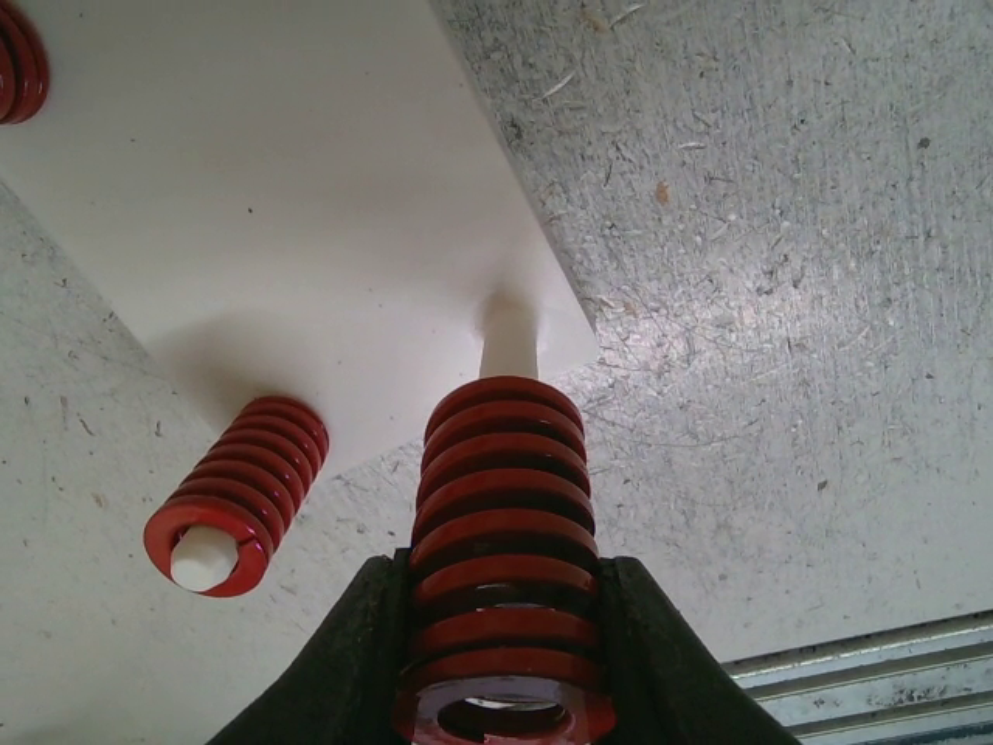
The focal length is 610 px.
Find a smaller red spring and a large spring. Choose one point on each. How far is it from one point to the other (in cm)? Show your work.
Smaller red spring: pixel (245, 489), depth ~ 14.5 cm
Large spring: pixel (505, 666), depth ~ 7.3 cm
Difference across the image ~ 6.3 cm
Depth difference = 14.5 - 7.3 = 7.2 cm
Straight-line distance = sqrt(difference across the image**2 + depth difference**2) = sqrt(6.3**2 + 7.2**2) = 9.6 cm
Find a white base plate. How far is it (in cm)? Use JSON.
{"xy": [276, 179], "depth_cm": 15.4}
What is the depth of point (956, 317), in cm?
17.8
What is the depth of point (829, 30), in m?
0.147
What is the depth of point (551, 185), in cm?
16.7
